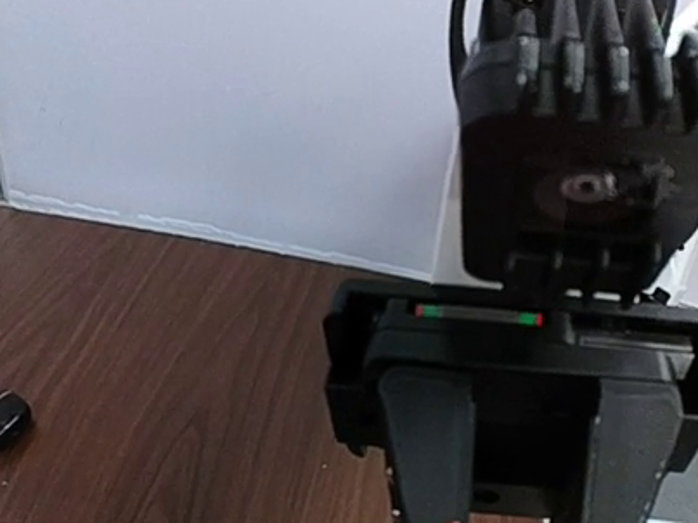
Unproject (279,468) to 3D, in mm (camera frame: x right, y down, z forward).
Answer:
(-53, 152, 413)

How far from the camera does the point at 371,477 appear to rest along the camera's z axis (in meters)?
0.41

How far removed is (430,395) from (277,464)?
0.33 m

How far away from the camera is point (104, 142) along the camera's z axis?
67.8 cm

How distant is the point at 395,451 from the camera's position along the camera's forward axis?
11.1cm

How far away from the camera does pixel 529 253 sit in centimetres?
9.0

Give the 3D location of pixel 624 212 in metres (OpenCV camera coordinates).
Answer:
(0.038, -0.008, 0.074)

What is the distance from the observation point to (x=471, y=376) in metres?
0.12

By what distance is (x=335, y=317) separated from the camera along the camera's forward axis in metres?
0.14

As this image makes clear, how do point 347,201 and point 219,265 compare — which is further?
point 347,201

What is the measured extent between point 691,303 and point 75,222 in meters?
0.77

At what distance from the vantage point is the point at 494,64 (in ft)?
0.21

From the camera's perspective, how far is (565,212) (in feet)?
0.26

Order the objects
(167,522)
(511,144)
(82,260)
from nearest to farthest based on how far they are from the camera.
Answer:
(511,144) → (167,522) → (82,260)

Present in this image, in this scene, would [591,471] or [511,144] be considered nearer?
[511,144]

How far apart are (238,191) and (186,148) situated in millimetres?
81

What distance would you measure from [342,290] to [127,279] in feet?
1.63

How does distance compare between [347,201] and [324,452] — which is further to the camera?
[347,201]

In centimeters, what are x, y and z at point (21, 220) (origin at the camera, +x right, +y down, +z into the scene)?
(-41.3, -6.2, 66.2)

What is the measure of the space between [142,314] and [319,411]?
0.20m

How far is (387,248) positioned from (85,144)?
1.320 ft

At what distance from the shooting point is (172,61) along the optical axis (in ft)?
2.00

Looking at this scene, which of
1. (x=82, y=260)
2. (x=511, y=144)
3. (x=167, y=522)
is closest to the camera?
(x=511, y=144)
